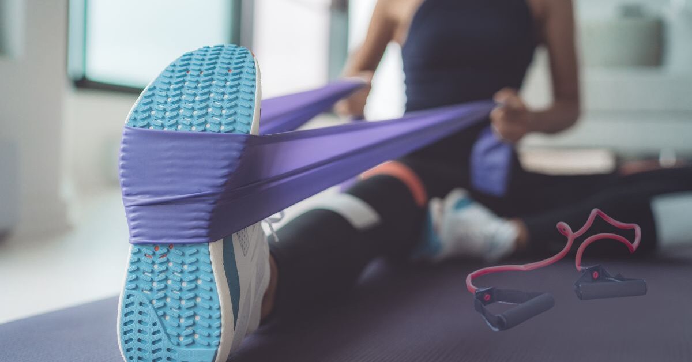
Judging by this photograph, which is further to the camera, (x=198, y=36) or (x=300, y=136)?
(x=198, y=36)

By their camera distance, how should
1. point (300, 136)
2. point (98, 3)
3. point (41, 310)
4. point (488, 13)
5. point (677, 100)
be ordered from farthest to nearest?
point (677, 100) → point (98, 3) → point (488, 13) → point (41, 310) → point (300, 136)

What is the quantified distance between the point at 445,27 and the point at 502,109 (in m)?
0.24

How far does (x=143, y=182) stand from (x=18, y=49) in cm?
106

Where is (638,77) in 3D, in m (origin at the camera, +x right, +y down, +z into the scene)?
(1.55, -0.55, 2.96)

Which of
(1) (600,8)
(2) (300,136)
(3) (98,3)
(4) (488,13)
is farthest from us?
(1) (600,8)

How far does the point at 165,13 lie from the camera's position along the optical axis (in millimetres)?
2826

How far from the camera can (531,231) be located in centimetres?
103

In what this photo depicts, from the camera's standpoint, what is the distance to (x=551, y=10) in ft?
3.97

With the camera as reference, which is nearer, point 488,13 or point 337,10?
point 488,13

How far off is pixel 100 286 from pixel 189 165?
1.84ft

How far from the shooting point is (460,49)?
118 cm

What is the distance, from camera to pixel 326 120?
4.19 metres

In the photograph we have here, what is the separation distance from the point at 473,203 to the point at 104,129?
6.14 feet

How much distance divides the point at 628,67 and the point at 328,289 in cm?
310

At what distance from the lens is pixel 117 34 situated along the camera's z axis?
8.35 feet

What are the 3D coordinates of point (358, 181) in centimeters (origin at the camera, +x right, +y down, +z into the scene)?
(2, 0, 96)

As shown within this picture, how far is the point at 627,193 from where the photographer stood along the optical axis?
1.05 m

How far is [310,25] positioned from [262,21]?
0.71 m

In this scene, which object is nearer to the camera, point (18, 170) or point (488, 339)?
point (488, 339)

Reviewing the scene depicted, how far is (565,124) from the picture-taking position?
1.24 meters

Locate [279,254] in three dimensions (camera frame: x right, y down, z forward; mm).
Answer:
(-77, 86, 649)

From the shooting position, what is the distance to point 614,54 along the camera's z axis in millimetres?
3229
